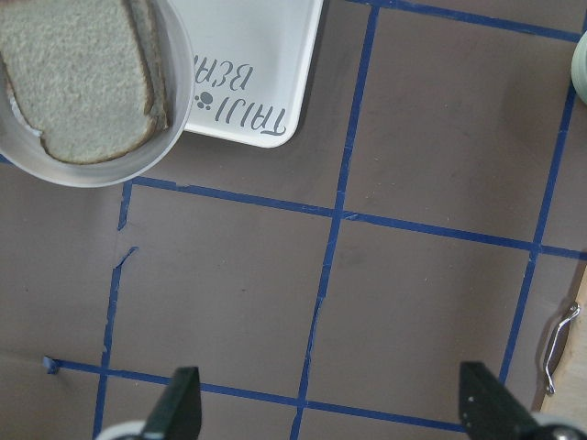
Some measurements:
Input: Pick the farther one: the point at (141, 89) or the point at (392, 245).
Output: the point at (392, 245)
Input: Work out how far the point at (504, 21) is from the camera's viewpoint. Report lengths in meters. Roughly is fine.
Output: 0.46m
Input: Compare the depth of the point at (111, 129) and the point at (386, 283); which is closer to the camera?
Output: the point at (111, 129)
